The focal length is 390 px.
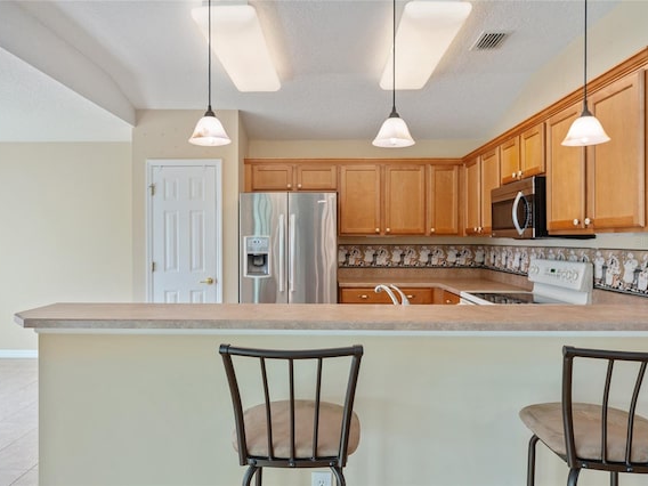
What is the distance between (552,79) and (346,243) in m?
2.43

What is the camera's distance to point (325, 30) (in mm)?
2664

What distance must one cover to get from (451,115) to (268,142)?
194cm

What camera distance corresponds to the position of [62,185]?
4.08m

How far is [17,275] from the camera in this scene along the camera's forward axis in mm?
4112

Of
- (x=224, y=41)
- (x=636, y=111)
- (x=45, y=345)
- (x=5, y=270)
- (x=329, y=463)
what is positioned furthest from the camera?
(x=5, y=270)

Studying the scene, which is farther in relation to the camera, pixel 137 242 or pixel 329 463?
pixel 137 242

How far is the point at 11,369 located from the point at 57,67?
120 inches

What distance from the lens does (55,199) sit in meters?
4.08

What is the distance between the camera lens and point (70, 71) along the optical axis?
2.67 m

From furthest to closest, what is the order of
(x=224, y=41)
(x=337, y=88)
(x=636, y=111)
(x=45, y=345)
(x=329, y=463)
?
(x=337, y=88) → (x=224, y=41) → (x=636, y=111) → (x=45, y=345) → (x=329, y=463)

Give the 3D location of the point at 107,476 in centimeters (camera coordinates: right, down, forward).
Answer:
(-93, 100, 165)

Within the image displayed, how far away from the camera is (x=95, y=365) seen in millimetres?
1640

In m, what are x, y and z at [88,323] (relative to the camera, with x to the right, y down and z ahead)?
(-0.92, 0.31, 1.49)

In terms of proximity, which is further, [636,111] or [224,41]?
[224,41]

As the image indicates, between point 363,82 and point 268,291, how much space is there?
6.60 ft

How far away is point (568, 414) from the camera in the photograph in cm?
121

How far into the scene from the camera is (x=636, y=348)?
1665 millimetres

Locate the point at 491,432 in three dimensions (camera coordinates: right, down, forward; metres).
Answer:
(0.71, 0.80, 1.68)

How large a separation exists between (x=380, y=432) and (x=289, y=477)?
1.44ft

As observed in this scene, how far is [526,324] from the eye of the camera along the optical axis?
152 cm

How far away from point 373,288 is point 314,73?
207cm
